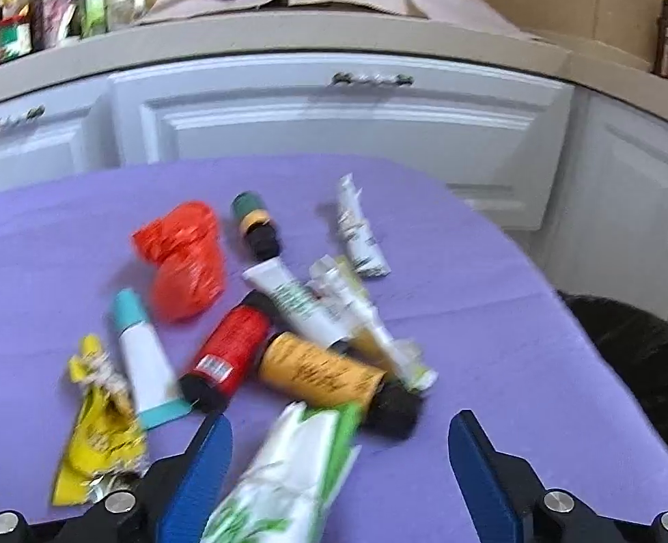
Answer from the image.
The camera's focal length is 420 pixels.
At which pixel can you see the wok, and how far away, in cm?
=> No wok in view, so I can't say.
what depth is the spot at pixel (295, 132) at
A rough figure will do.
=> 62 centimetres
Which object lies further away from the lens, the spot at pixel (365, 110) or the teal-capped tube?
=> the spot at pixel (365, 110)
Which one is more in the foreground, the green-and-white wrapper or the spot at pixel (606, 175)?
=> the green-and-white wrapper
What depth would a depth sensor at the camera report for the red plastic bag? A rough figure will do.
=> 22 centimetres
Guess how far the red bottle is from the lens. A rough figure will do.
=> 17 centimetres
